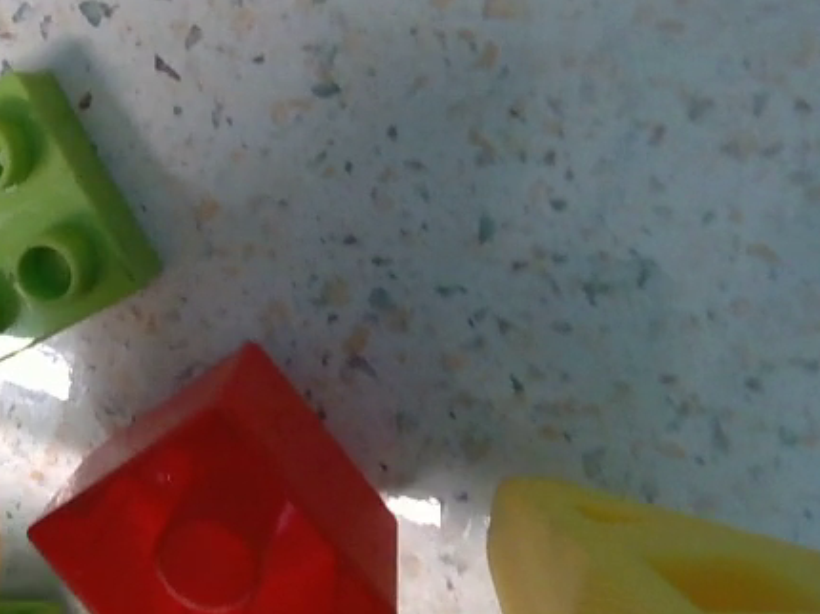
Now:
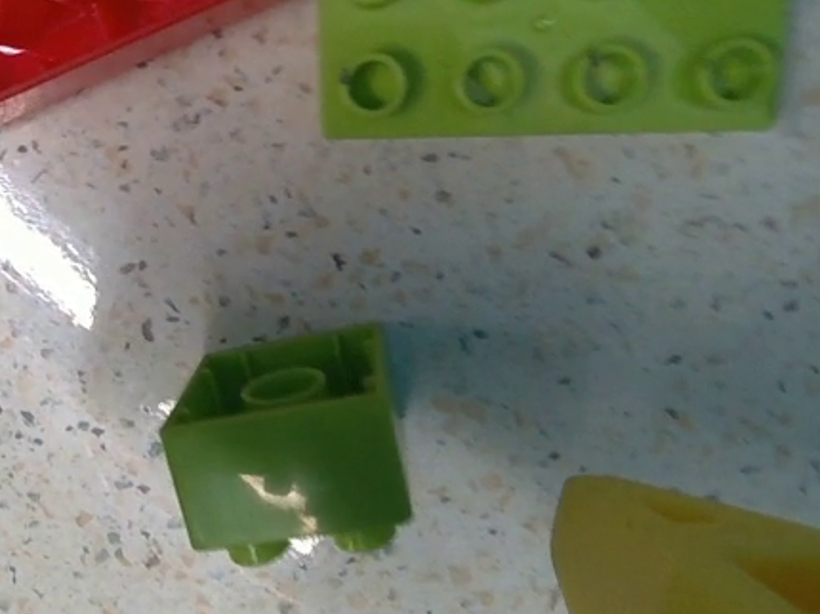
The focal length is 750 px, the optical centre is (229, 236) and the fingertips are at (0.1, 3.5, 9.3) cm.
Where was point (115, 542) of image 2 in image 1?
out of view
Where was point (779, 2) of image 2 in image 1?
[53, 187]
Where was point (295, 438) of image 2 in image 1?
out of view
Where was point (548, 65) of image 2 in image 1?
out of view
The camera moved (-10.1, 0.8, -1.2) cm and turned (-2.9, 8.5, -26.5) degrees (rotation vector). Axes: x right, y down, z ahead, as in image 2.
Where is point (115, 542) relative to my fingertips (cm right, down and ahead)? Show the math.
In image 1: out of view, so can't triangulate
Estimated depth: about 14.1 cm
Right of the camera = (x - centre x) * depth / focal length = (115 - 229) * 14.1 / 750 = -2.1 cm
Down from the camera = (y - centre y) * depth / focal length = (542 - 236) * 14.1 / 750 = 5.8 cm
Offset = (right, down, depth) - fingertips = (-2.1, 5.8, 14.1) - (0.1, 3.5, 9.3) = (-2.2, 2.3, 4.8) cm
Between the fingers? no
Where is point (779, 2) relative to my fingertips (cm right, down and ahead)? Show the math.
In image 1: (53, 187)
Lens distortion: small
With the camera's turn undone = (53, 187) rotated by (2.9, -8.5, 26.5) degrees = (-15, 43)
Disparity in x = -15 - 779 = -794 px
Pixels from centre = -15 - 229 = -244 px
Depth = (focal length * move right - pixels from centre * move ahead) / disparity = (750 * (-10.1) - (-244) * (-1.2)) / (-794) = (-7575 - 292.8) / (-794) = -7867.8 / (-794) = 9.9 cm
Right of the camera = (x - centre x) * depth / focal length = (779 - 229) * 9.9 / 750 = 7.3 cm
Down from the camera = (y - centre y) * depth / focal length = (2 - 236) * 9.9 / 750 = -3.1 cm
Offset = (right, down, depth) - fingertips = (7.3, -3.1, 9.9) - (0.1, 3.5, 9.3) = (7.2, -6.6, 0.6) cm
Between the fingers? no
